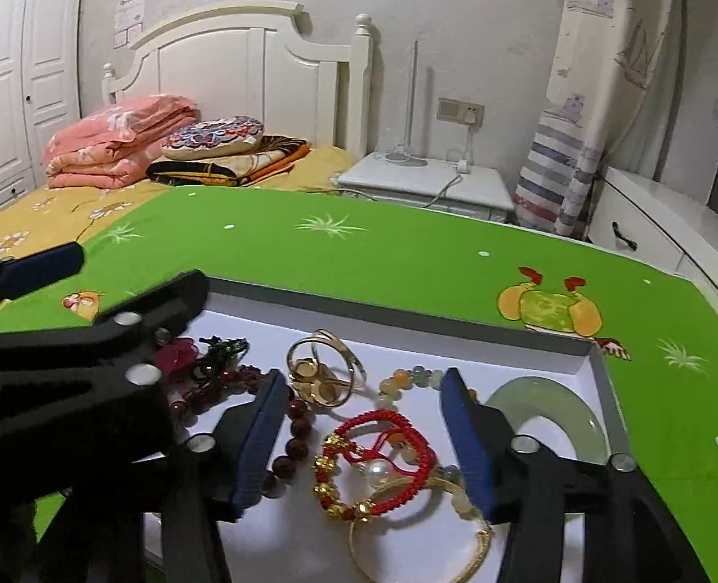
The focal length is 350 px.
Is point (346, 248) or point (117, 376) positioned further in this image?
point (346, 248)

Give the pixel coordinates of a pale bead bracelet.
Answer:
(407,380)

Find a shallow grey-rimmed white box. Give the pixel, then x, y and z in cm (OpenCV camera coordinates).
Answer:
(407, 323), at (3.0, 1.9, 20.8)

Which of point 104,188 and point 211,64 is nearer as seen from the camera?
point 104,188

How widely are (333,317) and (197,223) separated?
24.9 cm

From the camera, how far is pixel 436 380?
19.1 cm

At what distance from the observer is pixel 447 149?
4.042 feet

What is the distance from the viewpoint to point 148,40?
3.765ft

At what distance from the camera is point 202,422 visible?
0.546ft

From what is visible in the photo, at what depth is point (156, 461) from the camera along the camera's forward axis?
0.066 metres

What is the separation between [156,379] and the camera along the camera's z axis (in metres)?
0.065

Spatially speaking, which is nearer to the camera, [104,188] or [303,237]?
[303,237]

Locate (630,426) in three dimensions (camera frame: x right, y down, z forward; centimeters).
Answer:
(17.7, 8.8, 16.3)

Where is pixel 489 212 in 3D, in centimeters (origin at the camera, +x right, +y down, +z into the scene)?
(37.5, -22.6, 93.4)

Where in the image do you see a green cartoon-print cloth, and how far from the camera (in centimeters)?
(419, 259), 32.1 centimeters

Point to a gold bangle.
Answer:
(419,557)

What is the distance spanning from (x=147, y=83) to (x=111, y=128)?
55.9 cm

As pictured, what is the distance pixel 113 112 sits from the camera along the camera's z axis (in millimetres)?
1003

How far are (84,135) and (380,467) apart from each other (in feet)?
5.363

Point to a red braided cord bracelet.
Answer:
[379,461]

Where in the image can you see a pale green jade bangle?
(548, 411)

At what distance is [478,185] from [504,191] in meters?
0.091

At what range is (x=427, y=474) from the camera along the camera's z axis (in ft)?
0.432
